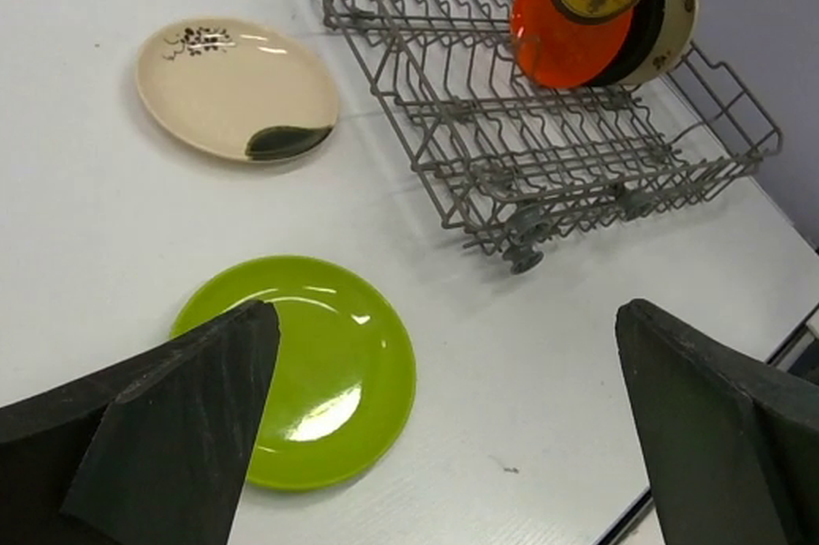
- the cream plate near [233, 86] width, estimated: 14.8cm
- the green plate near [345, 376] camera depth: 39.2cm
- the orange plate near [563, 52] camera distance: 64.4cm
